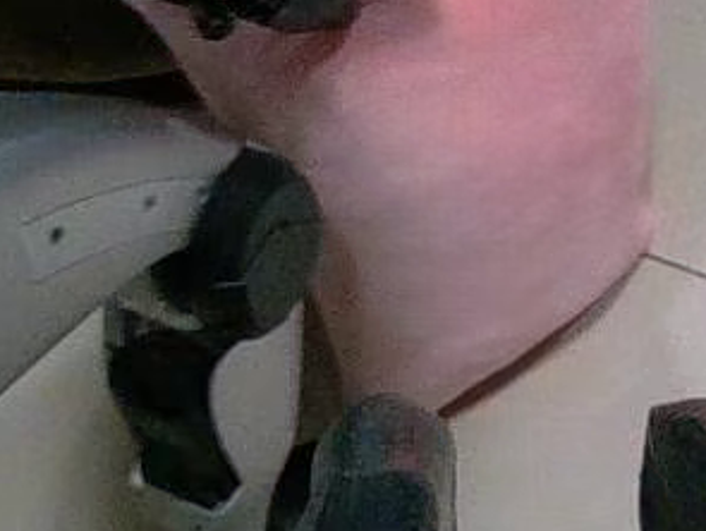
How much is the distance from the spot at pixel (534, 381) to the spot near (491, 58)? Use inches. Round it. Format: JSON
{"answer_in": 11}
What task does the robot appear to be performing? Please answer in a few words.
Handling a large pink object
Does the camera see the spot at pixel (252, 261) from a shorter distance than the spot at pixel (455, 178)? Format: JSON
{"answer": true}
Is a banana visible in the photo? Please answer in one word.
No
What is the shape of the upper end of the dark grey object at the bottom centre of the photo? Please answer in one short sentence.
Its upper end is rounded.
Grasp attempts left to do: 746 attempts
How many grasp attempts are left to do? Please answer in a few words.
746 attempts
